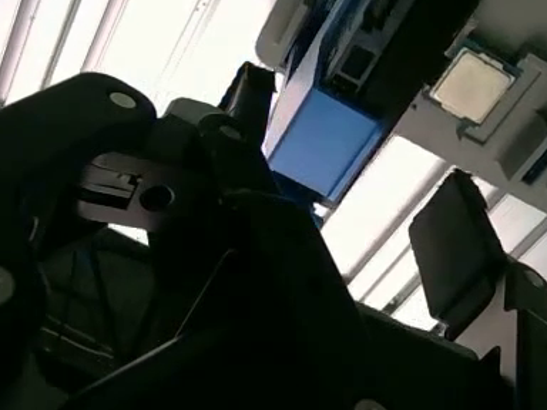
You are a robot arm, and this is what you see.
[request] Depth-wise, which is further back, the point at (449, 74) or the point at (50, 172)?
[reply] The point at (449, 74).
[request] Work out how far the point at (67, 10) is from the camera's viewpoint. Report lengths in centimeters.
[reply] 30.2 cm.
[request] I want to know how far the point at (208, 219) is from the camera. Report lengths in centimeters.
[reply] 10.1 cm.
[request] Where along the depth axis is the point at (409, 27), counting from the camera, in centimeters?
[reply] 13.2 cm.
